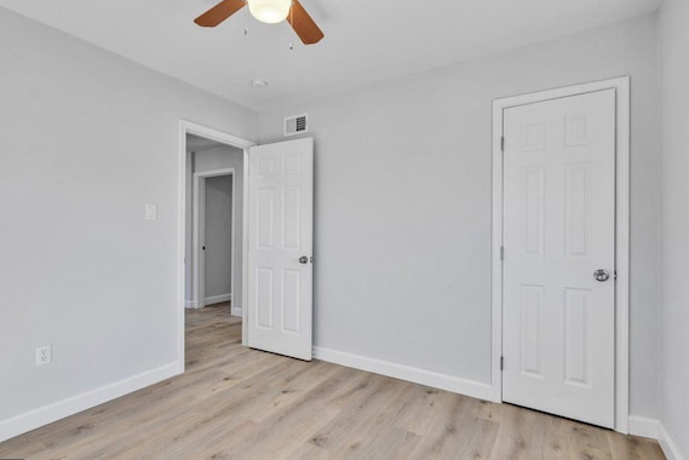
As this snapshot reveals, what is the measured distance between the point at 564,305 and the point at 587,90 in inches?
54.3

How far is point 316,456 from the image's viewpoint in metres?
2.05

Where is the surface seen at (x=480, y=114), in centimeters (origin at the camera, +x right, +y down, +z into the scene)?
(99, -85, 284)

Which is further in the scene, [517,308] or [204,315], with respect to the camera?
[204,315]

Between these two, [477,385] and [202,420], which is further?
[477,385]

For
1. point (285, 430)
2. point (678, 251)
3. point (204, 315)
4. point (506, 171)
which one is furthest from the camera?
point (204, 315)

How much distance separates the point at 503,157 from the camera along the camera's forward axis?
2.73 m

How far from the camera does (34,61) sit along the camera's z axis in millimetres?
2270

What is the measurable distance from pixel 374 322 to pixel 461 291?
2.67 feet

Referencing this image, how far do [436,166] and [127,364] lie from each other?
280 cm

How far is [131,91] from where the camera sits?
2.82 meters

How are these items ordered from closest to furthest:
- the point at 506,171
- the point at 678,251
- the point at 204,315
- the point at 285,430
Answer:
the point at 678,251, the point at 285,430, the point at 506,171, the point at 204,315

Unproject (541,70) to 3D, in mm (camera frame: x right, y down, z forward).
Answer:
(1332, -1080, 2629)

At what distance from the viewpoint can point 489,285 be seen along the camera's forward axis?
2.78 m

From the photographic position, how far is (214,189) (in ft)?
20.8

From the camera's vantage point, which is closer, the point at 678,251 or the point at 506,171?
the point at 678,251

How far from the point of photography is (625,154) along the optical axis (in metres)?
2.35

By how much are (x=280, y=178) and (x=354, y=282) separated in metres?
1.25

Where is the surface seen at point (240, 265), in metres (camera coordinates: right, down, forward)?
(-1.53, 0.52, 5.49)

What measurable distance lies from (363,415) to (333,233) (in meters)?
1.59

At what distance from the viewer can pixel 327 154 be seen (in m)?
3.56

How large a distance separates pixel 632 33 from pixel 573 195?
1.02m

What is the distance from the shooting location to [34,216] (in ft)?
7.39
